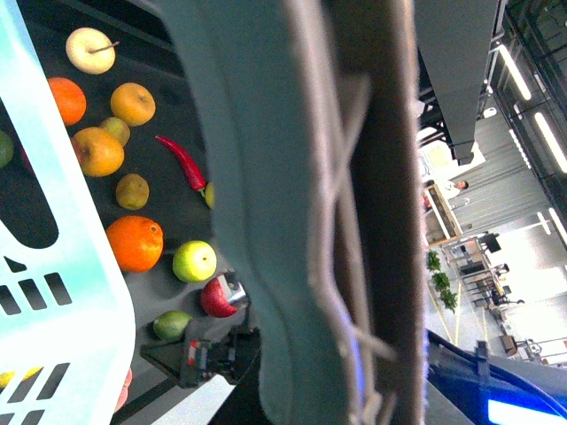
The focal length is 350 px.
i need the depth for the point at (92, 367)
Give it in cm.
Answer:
roughly 20.7 cm
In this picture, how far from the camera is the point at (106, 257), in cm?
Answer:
roughly 21.0 cm
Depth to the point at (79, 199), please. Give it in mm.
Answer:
roughly 196 mm
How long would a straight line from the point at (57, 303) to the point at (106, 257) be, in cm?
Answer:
roughly 5.0 cm
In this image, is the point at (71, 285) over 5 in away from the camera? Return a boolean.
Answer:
true
